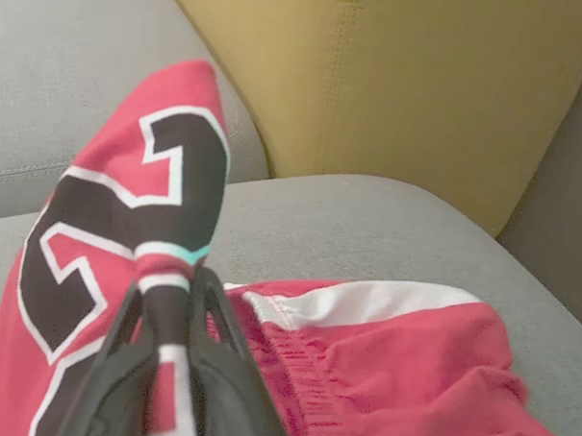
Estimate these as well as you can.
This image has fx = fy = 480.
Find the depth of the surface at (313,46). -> 0.479m.
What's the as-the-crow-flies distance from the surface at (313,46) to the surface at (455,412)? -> 0.374m.
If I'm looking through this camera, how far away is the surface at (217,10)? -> 0.728m.
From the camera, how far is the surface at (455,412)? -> 0.192m.
